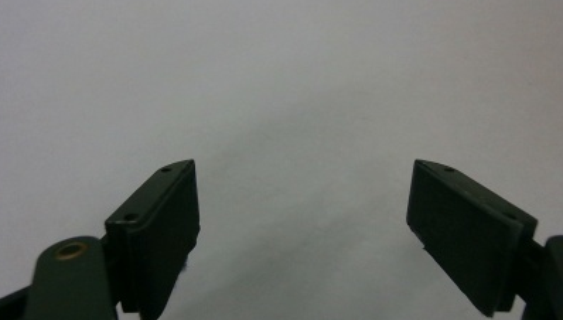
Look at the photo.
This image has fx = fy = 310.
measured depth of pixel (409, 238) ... 12.9 cm
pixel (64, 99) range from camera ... 18.2 cm
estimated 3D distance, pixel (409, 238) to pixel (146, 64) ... 17.8 cm
